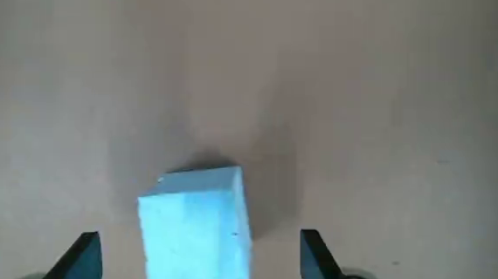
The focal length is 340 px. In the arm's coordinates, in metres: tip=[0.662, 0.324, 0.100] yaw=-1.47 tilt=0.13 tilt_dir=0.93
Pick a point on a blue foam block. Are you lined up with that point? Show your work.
Blue foam block: at (195, 240)
Where the gripper would land: (213, 208)
Offset right in the picture ≈ -0.011 m
Offset up in the picture ≈ -0.019 m
Picture right, in the arm's axes = (cos(yaw), sin(yaw)) = (cos(-1.47), sin(-1.47)) = (0.101, -0.995)
Picture up, in the arm's axes = (-sin(yaw), cos(yaw)) = (0.995, 0.101)
Move = offset right × picture right + offset up × picture up = -0.011 × (0.101, -0.995) + (-0.019) × (0.995, 0.101) = (-0.020, 0.009) m
Goal = tip + move = (0.662, 0.324) + (-0.020, 0.009) = (0.642, 0.333) m
Distance to move = √((-0.020)² + 0.009²) = 0.022 m
Lined up (within 0.02 m)? 0.022 ≥ 0.02, so no
